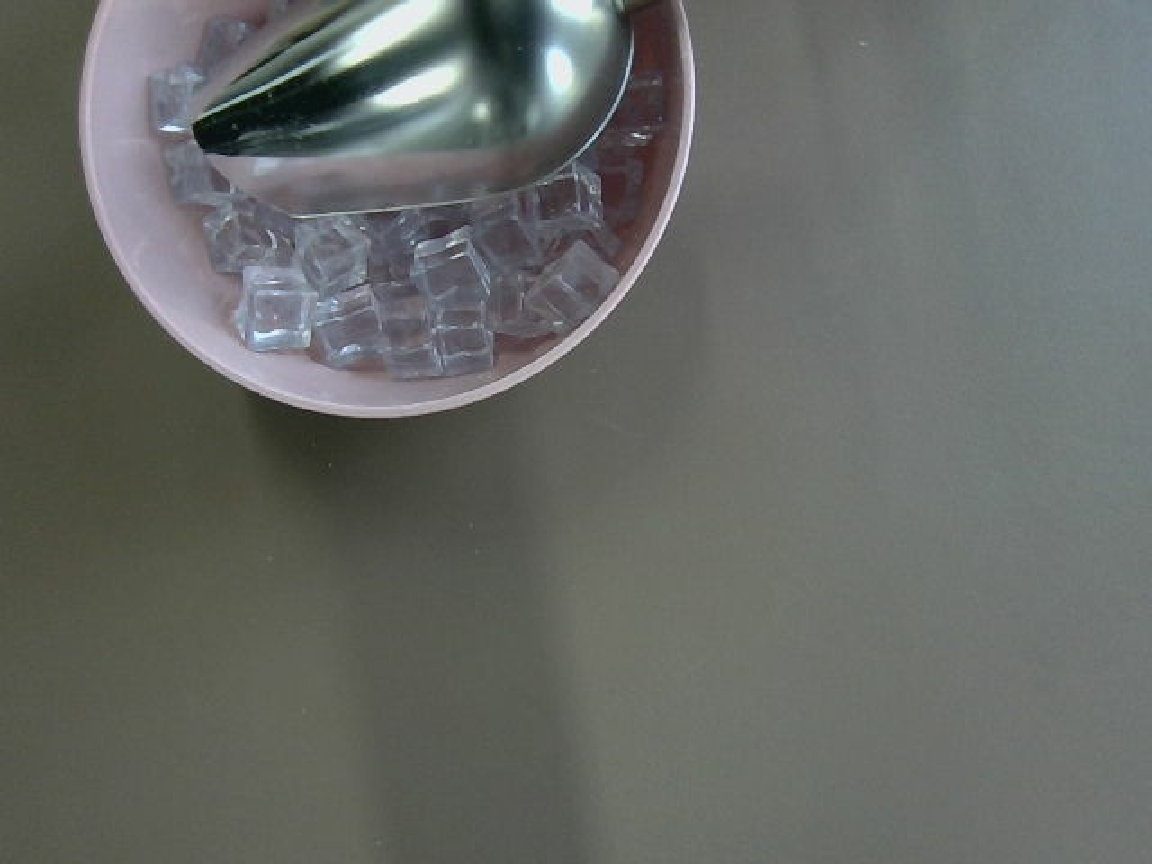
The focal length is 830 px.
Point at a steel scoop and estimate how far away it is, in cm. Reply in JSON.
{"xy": [353, 107], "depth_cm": 27.2}
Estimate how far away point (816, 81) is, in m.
0.35
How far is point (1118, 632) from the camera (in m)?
0.34
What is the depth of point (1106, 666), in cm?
34.4
